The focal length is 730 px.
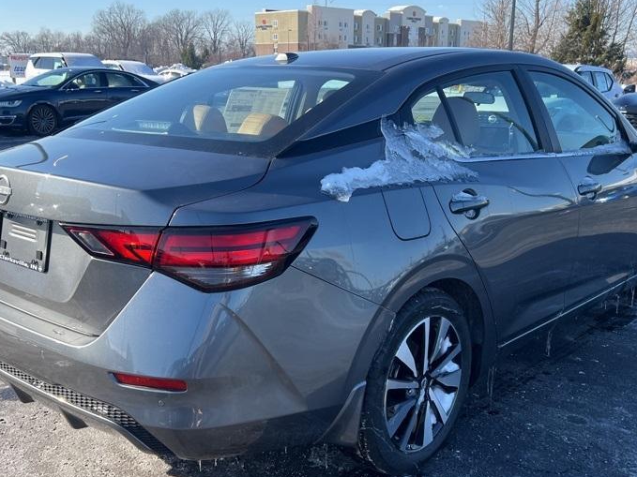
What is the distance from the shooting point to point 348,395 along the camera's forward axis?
2.59 metres

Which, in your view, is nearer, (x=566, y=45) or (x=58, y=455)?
(x=58, y=455)

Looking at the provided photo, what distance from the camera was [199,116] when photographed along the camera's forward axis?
10.4 feet

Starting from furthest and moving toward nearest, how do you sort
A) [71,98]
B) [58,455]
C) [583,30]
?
[583,30]
[71,98]
[58,455]

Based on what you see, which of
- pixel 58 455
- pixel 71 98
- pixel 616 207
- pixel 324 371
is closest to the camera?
pixel 324 371

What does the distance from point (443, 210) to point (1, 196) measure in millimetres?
1663

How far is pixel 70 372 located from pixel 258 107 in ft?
4.56

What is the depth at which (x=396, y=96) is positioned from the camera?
119 inches

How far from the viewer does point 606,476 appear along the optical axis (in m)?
3.03

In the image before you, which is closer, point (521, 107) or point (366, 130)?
point (366, 130)

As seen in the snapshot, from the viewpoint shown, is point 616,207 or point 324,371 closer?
point 324,371

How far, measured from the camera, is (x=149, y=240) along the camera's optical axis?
2.25 meters

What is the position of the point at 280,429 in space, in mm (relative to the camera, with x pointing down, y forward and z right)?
(649, 2449, -127)

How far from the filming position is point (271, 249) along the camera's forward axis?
2.29m

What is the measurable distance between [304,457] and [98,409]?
42.6 inches

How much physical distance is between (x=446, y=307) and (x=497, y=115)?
3.61ft

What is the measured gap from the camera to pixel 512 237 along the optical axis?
331 cm

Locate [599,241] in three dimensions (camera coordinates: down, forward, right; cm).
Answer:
(2, 410, 158)

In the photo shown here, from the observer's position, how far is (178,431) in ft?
7.50

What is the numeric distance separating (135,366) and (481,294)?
1.58 meters

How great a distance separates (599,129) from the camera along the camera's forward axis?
14.4 ft

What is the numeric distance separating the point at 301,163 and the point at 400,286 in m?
0.57

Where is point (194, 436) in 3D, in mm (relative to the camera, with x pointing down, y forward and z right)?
(631, 2303, -395)
